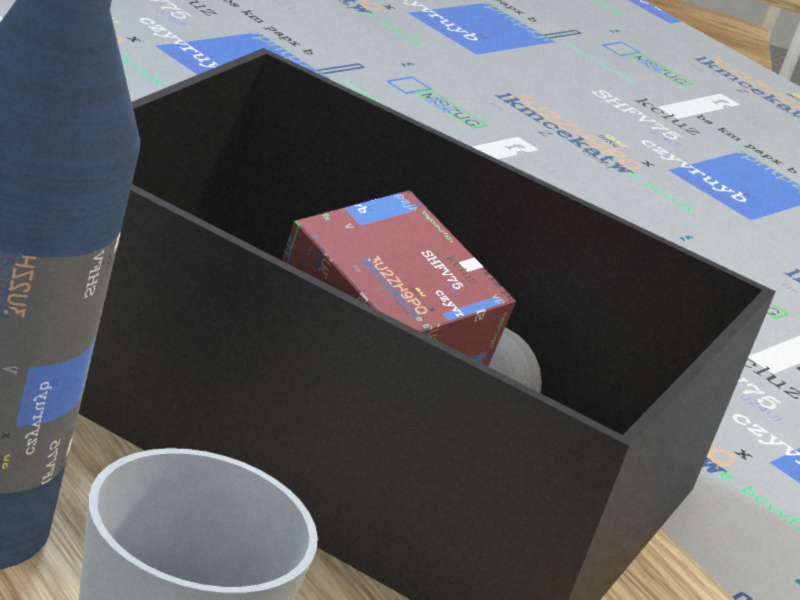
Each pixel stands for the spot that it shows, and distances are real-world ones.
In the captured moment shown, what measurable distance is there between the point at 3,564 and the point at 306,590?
0.430 feet

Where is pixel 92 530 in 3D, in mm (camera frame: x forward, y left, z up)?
(679, 105, -79)

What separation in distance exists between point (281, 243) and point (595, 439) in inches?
12.81

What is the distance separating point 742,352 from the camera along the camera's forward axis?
95.5 centimetres

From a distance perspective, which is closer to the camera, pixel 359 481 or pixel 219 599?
pixel 219 599

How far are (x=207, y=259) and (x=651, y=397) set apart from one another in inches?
10.42

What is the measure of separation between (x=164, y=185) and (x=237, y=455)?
182 mm

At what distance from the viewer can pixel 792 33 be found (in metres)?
4.24

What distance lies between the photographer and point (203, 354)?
880 millimetres

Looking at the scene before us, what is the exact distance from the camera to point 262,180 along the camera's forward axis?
3.520ft

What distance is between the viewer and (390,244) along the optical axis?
0.89 meters

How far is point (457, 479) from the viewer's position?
83.9cm

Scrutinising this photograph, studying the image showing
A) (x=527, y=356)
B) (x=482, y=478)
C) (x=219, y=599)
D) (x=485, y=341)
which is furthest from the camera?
(x=527, y=356)

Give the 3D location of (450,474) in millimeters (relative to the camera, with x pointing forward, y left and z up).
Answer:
(840, -21, -74)

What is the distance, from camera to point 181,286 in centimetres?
87.3

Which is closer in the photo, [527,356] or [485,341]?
[485,341]

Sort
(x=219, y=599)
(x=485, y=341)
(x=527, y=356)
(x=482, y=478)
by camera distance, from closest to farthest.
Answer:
(x=219, y=599) < (x=482, y=478) < (x=485, y=341) < (x=527, y=356)

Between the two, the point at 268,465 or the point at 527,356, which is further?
the point at 527,356

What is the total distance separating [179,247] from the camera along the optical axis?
86.7 centimetres

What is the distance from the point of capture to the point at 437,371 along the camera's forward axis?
0.83 meters

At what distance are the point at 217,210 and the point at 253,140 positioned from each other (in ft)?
0.15

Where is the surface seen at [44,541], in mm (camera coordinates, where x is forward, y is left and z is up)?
(832, 149, -101)

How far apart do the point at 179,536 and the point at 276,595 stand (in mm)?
76
